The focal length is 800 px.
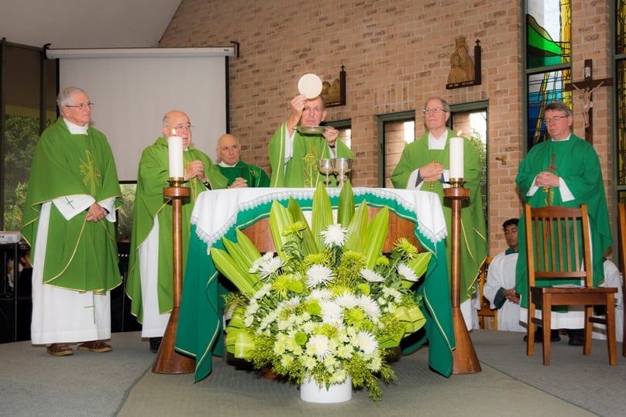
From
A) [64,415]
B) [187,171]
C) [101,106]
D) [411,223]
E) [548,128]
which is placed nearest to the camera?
[64,415]

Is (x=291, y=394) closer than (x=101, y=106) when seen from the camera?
Yes

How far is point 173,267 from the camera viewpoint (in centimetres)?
438

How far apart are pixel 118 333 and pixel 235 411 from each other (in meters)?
3.45

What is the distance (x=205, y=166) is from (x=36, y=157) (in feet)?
3.85

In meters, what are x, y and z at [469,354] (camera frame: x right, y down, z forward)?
(0.85, 0.80, 4.36)

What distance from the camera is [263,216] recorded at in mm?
3992

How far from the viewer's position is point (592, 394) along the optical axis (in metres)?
3.89

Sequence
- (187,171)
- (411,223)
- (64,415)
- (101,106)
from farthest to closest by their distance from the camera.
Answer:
(101,106), (187,171), (411,223), (64,415)

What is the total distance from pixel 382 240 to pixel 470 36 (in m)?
5.37

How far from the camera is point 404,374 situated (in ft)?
14.3

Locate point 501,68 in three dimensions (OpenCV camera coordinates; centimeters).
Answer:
(197, -146, 834)

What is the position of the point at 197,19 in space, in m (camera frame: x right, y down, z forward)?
(-1.68, -2.76, 11.69)

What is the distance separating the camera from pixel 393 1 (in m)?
9.34

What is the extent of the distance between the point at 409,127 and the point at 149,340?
4526 millimetres

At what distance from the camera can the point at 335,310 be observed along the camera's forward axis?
339 cm

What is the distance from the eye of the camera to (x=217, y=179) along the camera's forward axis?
5906mm

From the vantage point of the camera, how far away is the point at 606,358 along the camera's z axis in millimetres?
5105

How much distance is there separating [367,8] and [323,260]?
6658mm

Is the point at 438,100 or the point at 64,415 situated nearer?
the point at 64,415

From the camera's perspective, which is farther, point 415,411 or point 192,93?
point 192,93

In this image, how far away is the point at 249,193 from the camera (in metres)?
3.99

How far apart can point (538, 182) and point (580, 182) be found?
32cm
